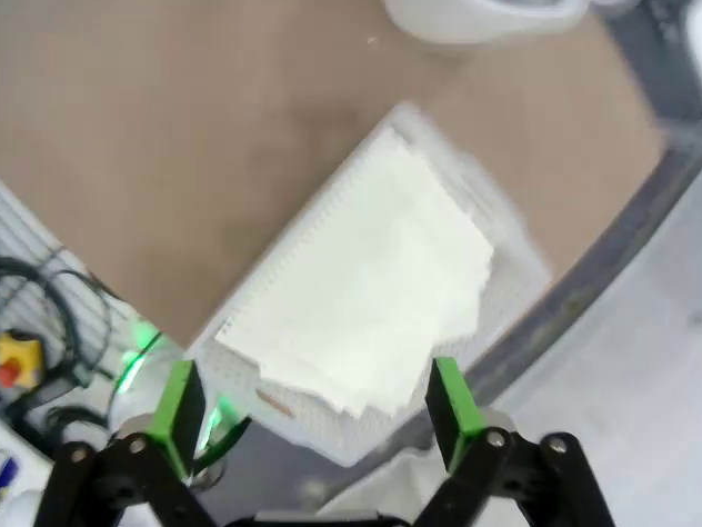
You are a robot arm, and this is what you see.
**How far off is point x=675, y=458 from whoever took this picture? [centimeters] Roughly is fine. Format: JSON**
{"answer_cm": 94}

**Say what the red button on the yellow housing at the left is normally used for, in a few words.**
Emergency stopping a machine

**How far away does point x=608, y=49 sit from the point where this was shot? [centimeters] Roughly is fine. Format: JSON**
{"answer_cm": 35}

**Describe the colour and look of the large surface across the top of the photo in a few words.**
A plain, flat brown surface

**the depth at the paper at x=372, y=275? [centimeters] Roughly is fine. Format: JSON**
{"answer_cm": 38}

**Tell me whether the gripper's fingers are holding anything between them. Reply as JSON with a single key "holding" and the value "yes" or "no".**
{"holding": "no"}

**Can you tell if point x=444, y=230 is more than 20 cm away from the camera? Format: JSON**
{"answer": true}

